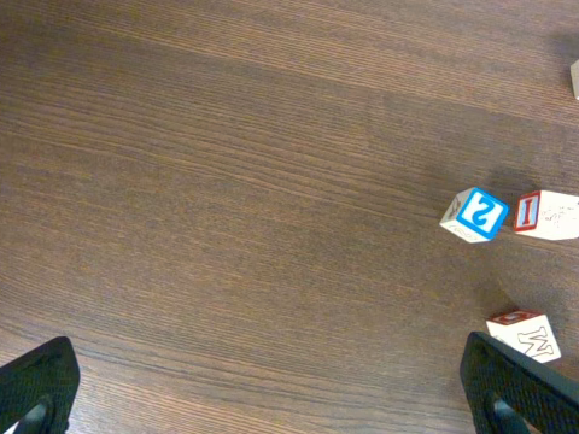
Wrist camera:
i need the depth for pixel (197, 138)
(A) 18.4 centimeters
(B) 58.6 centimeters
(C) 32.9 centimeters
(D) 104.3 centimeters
(C) 32.9 centimeters
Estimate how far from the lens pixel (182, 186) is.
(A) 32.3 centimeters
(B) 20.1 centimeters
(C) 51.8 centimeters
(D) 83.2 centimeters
(A) 32.3 centimeters
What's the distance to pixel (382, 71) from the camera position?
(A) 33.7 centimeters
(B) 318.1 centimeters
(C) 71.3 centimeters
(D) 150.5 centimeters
(A) 33.7 centimeters
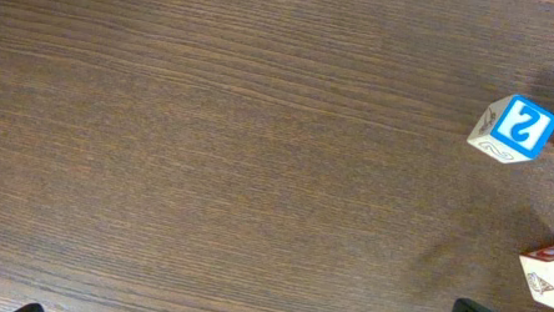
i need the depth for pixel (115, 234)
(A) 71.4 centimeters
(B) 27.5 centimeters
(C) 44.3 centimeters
(B) 27.5 centimeters
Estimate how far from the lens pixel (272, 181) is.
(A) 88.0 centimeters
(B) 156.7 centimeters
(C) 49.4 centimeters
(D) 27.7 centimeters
(D) 27.7 centimeters
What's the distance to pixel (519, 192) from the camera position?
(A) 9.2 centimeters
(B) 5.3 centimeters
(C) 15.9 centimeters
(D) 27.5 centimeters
(D) 27.5 centimeters
